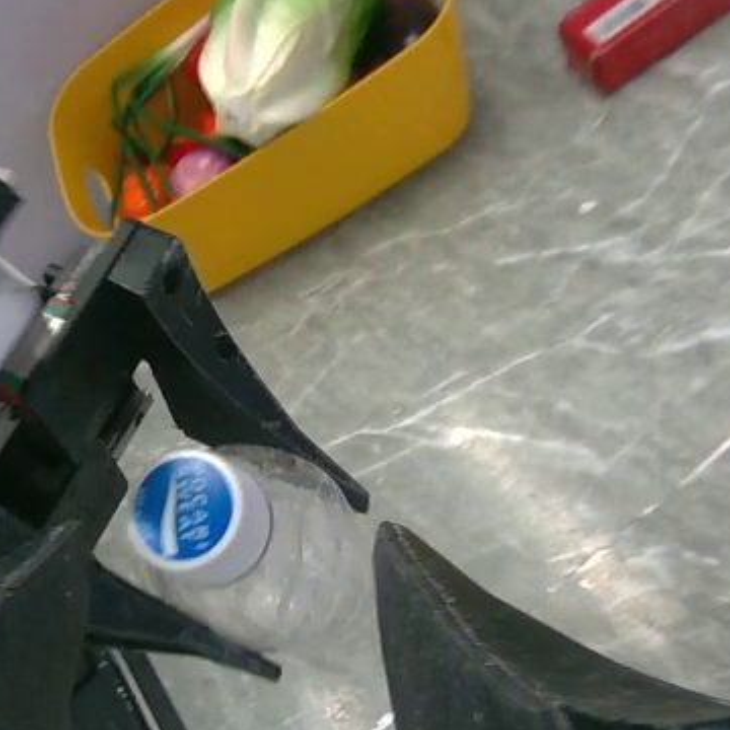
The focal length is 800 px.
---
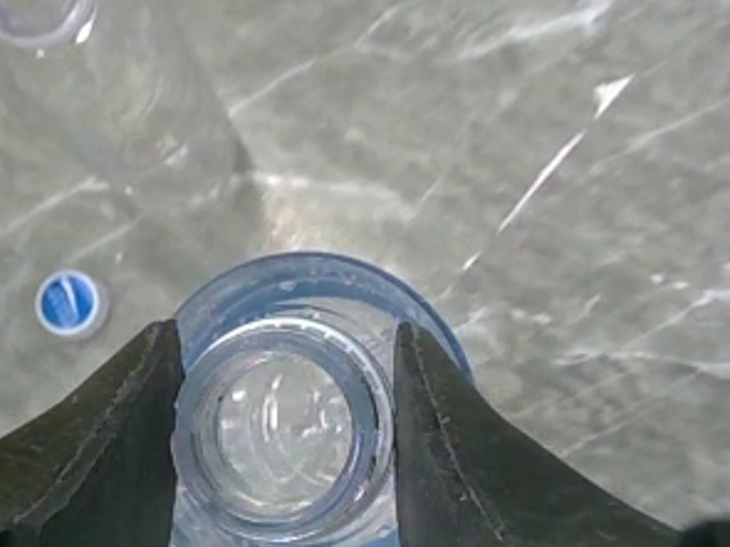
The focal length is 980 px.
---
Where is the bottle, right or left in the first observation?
Left.

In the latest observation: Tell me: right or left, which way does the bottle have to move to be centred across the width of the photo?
Right.

